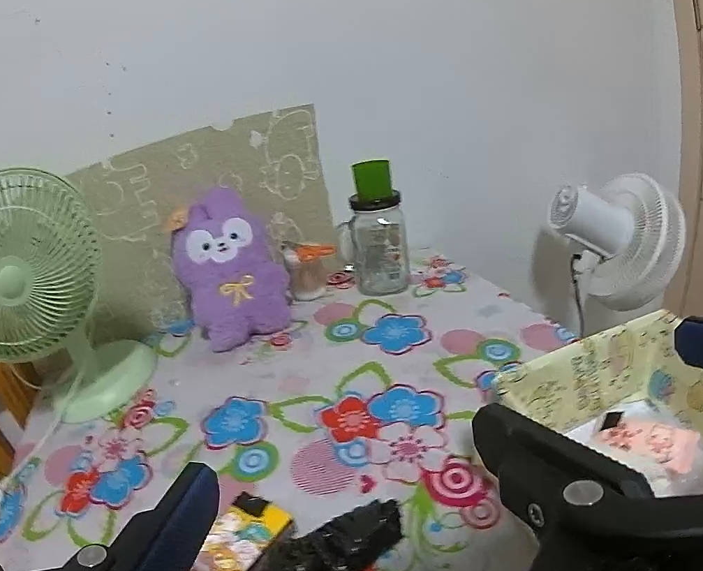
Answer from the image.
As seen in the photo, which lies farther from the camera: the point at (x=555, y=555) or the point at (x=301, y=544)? The point at (x=301, y=544).
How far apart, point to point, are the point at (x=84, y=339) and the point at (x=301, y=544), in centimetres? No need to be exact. ~42cm.
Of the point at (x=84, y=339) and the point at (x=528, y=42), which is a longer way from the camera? The point at (x=528, y=42).
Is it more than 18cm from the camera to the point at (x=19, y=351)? Yes.
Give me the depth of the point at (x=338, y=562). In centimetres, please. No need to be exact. ~24cm.
